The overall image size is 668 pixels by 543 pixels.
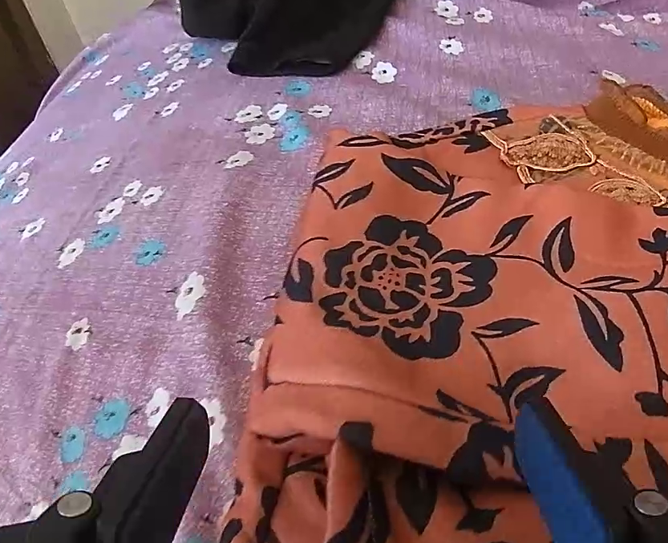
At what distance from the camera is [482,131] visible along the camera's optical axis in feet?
0.884

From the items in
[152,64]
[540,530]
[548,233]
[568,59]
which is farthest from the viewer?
[152,64]

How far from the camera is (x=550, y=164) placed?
0.796ft

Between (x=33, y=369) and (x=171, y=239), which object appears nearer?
(x=33, y=369)

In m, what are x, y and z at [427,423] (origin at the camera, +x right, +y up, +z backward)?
(0.026, -0.043, -0.133)

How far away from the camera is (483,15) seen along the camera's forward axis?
1.280ft

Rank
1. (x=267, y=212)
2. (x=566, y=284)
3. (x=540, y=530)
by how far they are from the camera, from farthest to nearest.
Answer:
(x=267, y=212) > (x=566, y=284) > (x=540, y=530)

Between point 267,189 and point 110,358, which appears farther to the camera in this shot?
point 267,189

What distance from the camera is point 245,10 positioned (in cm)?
42.2

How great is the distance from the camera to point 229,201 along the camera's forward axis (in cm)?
28.6

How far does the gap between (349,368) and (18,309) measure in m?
0.248

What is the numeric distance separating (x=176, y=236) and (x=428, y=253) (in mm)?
154

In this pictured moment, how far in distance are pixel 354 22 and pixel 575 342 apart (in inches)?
14.44

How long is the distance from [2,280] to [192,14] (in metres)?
0.325

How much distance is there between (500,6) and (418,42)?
9.0 centimetres

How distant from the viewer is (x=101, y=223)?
0.321 m

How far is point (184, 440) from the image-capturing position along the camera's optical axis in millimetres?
94

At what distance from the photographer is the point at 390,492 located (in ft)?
0.433

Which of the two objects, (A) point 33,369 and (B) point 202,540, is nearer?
(B) point 202,540

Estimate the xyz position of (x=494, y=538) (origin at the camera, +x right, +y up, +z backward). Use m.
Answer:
(0.042, -0.071, -0.113)

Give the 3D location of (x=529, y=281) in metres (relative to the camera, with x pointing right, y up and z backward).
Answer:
(0.079, -0.004, -0.188)

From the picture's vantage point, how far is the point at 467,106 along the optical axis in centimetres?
31.4

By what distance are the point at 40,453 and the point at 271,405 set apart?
0.433ft
